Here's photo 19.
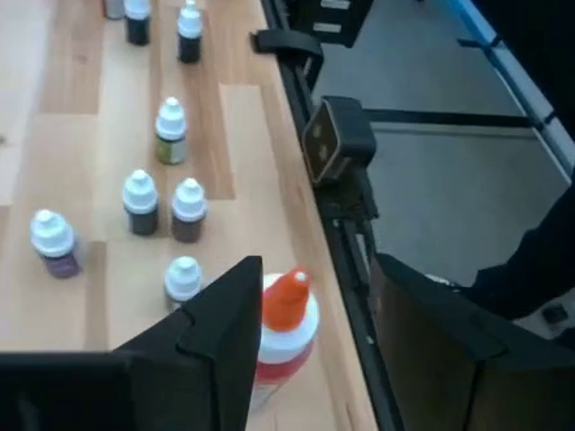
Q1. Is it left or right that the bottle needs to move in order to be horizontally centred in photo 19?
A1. right

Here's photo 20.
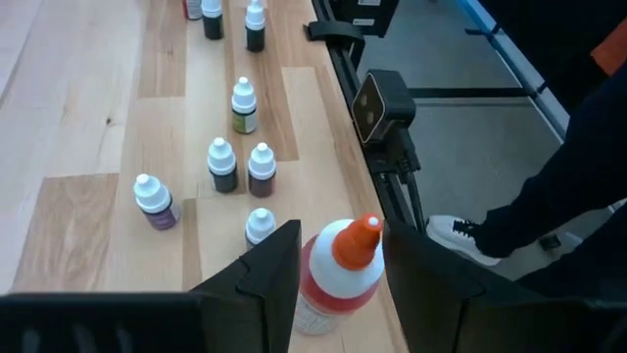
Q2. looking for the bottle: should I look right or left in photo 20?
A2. left

